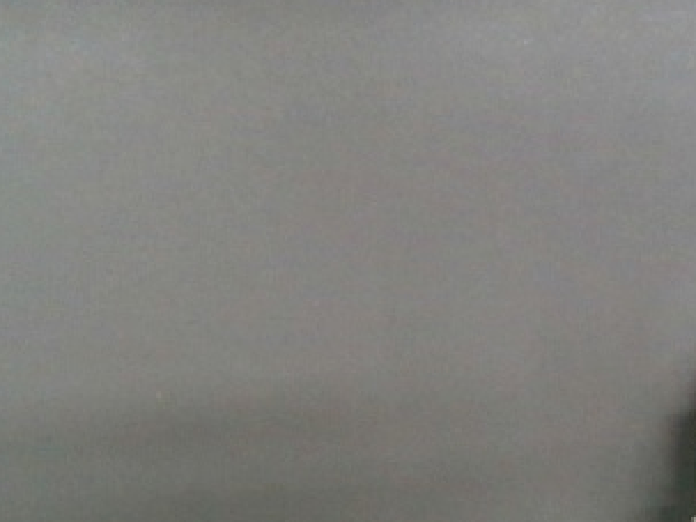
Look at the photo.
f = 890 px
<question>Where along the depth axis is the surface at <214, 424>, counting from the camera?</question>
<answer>The depth is 60.9 cm.</answer>
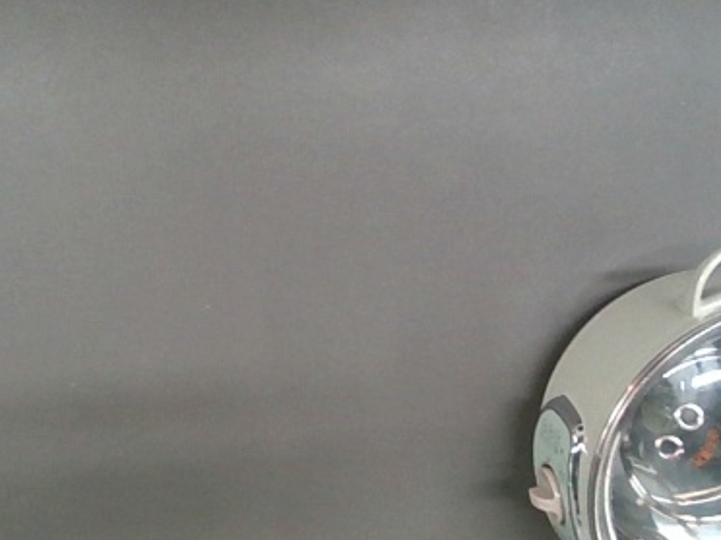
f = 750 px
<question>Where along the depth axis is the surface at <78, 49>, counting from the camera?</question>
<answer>The depth is 54.1 cm.</answer>
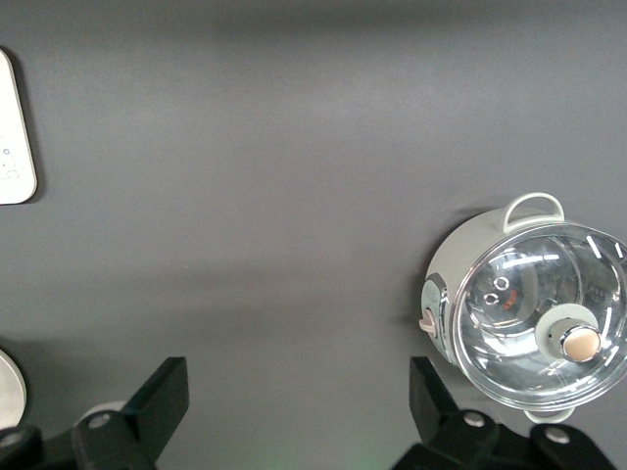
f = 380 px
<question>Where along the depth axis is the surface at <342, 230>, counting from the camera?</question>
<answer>The depth is 56.9 cm.</answer>
